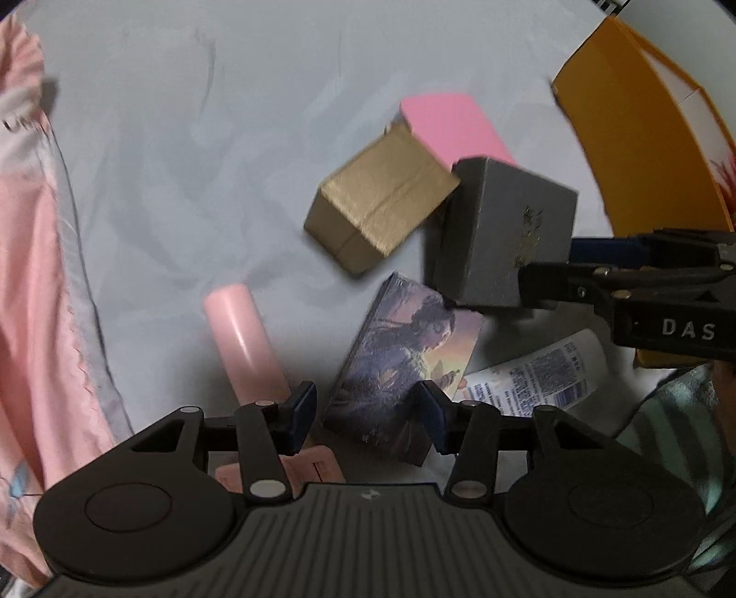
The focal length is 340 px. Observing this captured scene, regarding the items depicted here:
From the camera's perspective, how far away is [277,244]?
0.162 metres

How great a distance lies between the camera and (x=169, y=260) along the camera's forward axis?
148 mm

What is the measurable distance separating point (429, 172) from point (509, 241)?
0.149ft

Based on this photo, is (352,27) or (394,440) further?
(352,27)

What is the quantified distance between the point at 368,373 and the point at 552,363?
120mm

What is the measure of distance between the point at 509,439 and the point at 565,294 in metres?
0.072

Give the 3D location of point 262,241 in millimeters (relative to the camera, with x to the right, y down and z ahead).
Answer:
(-57, -35, 161)

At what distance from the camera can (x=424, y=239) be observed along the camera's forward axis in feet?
0.593

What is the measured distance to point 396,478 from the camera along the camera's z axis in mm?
156

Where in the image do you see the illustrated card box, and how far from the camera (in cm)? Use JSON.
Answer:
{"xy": [405, 359], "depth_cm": 14.7}

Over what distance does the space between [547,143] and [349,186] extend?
0.194 meters

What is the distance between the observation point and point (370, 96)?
0.191 metres

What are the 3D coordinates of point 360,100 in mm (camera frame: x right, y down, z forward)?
(-11, -135, 189)

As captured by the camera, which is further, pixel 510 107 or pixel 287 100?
pixel 510 107

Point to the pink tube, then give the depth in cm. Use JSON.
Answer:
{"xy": [244, 340], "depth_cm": 14.3}

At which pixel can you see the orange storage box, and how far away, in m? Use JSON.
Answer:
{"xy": [645, 139], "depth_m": 0.166}

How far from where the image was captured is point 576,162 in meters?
0.228

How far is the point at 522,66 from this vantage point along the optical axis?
0.239 m

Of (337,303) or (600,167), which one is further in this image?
(600,167)

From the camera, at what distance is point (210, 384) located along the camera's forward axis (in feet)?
0.472
